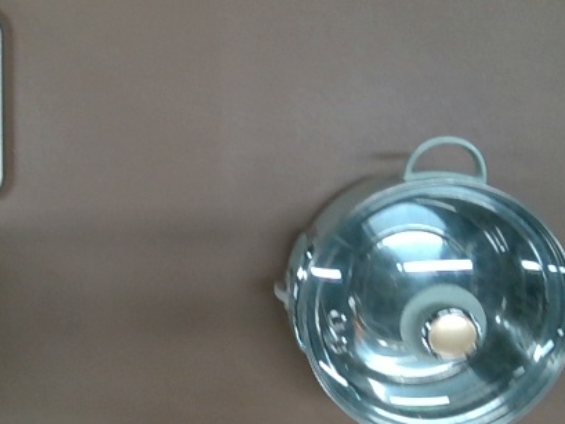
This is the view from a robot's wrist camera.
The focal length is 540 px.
**What is the depth value of the point at 433,191? Reply in plain English.**
Roughly 46.5 centimetres from the viewpoint.

**How far does the point at 312,200 lie from the point of view of this shot? Reply in plain English.**
59.7 centimetres.

**How far does the camera sit from the point at 386,15? Reply in plain English.**
I'd say 57.9 centimetres.

**What's the camera's distance to the point at 71,174? Reply in plain English.**
It's roughly 60.0 centimetres from the lens.

**How much distance separates the camera from the point at 170,79? Reply in plain English.**
58.9 centimetres from the camera.

**From the camera, how far is the point at 184,141? Reply in plain English.**
Roughly 59.4 centimetres from the viewpoint.

